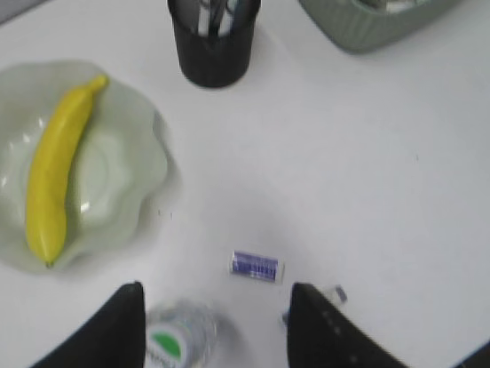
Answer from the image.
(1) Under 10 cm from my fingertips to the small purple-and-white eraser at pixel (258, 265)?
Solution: no
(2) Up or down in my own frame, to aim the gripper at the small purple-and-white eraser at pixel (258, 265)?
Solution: down
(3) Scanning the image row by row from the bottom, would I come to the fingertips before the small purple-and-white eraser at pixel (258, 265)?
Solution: yes
